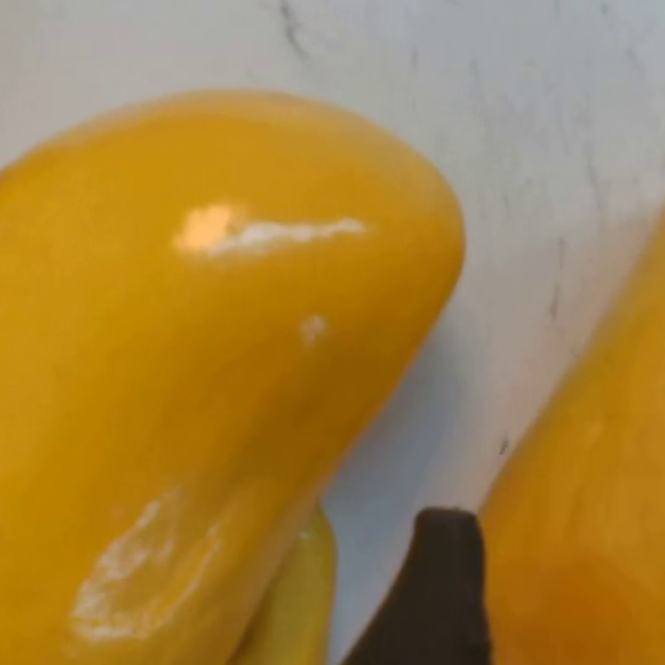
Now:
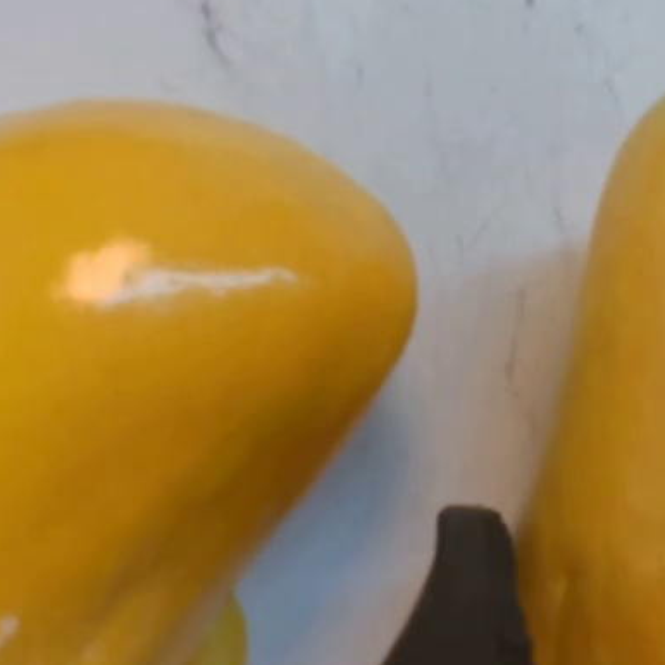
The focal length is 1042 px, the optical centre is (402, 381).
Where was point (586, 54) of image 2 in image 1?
[611, 30]
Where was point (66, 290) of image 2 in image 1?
[184, 238]
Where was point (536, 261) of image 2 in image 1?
[573, 213]
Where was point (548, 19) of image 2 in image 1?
[577, 2]
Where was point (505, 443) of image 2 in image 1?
[551, 375]
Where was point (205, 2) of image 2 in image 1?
[284, 4]
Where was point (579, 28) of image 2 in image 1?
[604, 8]
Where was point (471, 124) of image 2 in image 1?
[512, 97]
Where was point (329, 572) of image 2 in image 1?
[402, 492]
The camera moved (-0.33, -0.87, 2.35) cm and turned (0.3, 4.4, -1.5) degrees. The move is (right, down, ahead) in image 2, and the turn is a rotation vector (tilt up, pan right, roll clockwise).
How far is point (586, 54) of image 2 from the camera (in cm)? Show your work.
In image 1: (611, 30)
Lens distortion: small
With the camera's turn undone = (611, 30) rotated by (-0.3, -4.4, 1.5) degrees = (537, 45)
Parallax in x = 537 - 586 = -49 px
Pixels from centre = 537 - 402 = 135 px
Depth = (focal length * move right - pixels from centre * move ahead) / parallax = (1042 * (-0.33) - 135 * 2.35) / (-49) = (-343.86 - 317.25) / (-49) = -661.11 / (-49) = 13.5 cm
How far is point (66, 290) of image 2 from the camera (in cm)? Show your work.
In image 1: (184, 238)
Lens distortion: small
With the camera's turn undone = (184, 238) rotated by (-0.3, -4.4, 1.5) degrees = (103, 234)
Parallax in y = 234 - 290 = -56 px
Pixels from centre = 234 - 381 = -147 px
Depth = (focal length * move down - pixels from centre * move ahead) / parallax = (1042 * (-0.87) - (-147) * 2.35) / (-56) = (-906.54 - (-345.45)) / (-56) = -561.09 / (-56) = 10.0 cm
